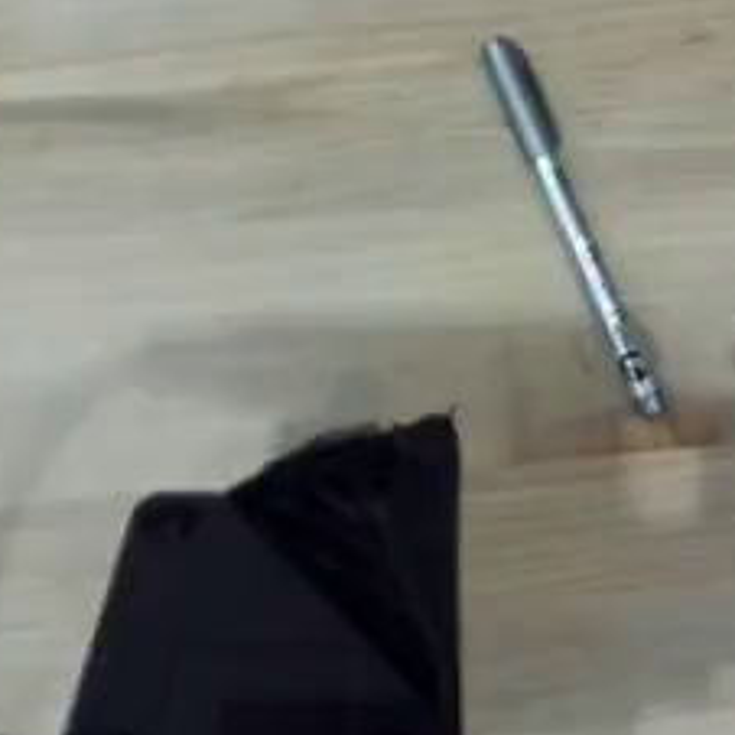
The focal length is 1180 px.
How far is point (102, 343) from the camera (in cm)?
40.2
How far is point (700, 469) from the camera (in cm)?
41.4
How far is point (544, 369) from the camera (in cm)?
41.3
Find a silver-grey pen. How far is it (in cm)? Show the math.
Pixel: (505, 56)
Endpoints: (495, 37), (655, 418)
Span in pixels = √((655 - 495)² + (418 - 37)²) = 413 px
Real span ≈ 14.3 cm
Depth = focal length · real span / span in pixels = 1180 · 14.3 / 413 = 40.9 cm
